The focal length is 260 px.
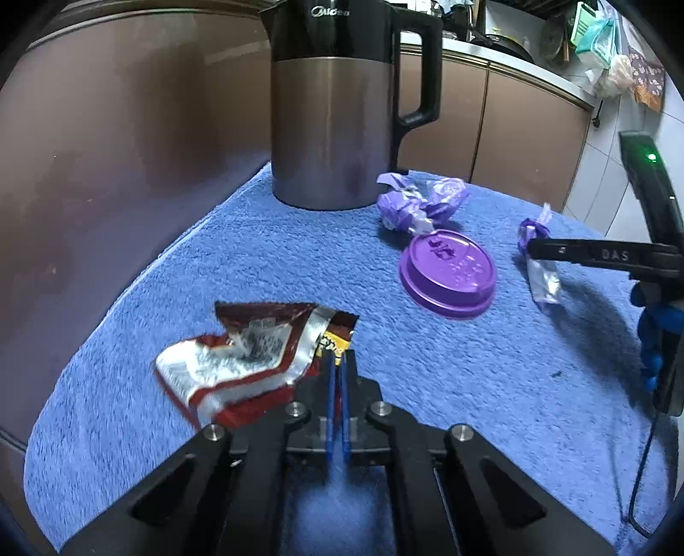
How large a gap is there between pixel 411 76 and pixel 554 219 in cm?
74.1

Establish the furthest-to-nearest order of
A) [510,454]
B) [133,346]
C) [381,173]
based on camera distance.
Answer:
[381,173], [133,346], [510,454]

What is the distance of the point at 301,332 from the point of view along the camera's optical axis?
131 mm

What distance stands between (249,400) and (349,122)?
9.60 inches

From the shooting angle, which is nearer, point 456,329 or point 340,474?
point 340,474

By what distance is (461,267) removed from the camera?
180mm

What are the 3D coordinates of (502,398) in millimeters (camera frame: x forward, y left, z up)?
(125, -99, -67)

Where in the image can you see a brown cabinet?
[107, 150]

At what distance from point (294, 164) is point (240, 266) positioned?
124mm

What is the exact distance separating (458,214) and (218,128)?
12.16 inches

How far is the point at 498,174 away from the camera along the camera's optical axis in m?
0.806

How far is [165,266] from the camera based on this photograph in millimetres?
212

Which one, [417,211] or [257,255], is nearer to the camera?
[417,211]

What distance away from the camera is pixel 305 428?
0.073 m

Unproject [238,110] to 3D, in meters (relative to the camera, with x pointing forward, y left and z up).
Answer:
(0.275, 0.135, 0.238)

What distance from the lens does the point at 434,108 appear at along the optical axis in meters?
0.247

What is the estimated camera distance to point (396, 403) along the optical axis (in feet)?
0.427

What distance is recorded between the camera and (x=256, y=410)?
11.3 centimetres
